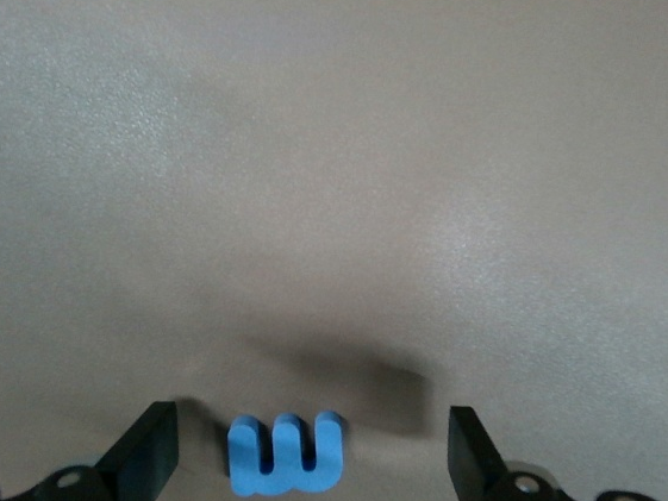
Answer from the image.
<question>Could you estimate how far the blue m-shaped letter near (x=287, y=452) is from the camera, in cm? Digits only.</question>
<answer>14.8</answer>
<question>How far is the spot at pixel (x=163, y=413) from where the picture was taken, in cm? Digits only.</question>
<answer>14.4</answer>
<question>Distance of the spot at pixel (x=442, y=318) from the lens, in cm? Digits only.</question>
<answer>15.6</answer>
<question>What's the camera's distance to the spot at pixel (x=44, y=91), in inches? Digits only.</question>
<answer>5.7</answer>
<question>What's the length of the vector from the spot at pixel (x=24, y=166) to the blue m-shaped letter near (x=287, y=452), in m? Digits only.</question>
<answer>0.124</answer>
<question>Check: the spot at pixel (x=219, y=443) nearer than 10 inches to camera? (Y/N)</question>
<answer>Y.</answer>
